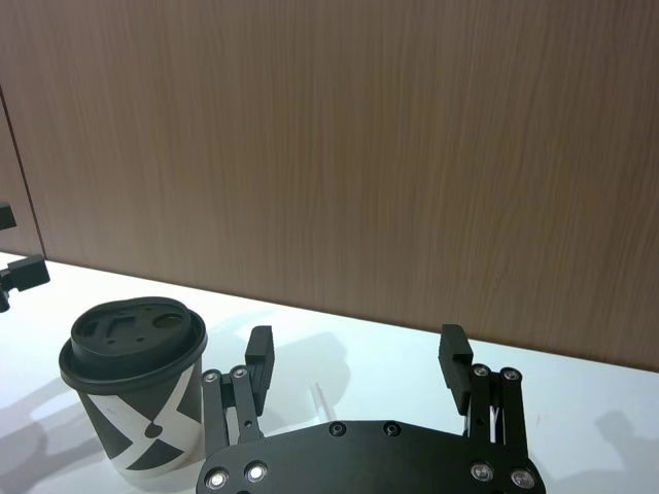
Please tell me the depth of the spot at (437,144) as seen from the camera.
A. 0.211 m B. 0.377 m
B.
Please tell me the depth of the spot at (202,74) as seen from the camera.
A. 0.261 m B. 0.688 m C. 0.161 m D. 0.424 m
D.
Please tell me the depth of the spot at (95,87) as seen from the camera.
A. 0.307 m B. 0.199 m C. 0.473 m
C.
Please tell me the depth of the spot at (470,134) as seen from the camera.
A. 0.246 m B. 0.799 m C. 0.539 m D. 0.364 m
D.
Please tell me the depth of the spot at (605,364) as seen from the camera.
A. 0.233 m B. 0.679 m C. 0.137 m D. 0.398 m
D.
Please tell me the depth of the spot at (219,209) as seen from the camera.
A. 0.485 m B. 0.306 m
A.
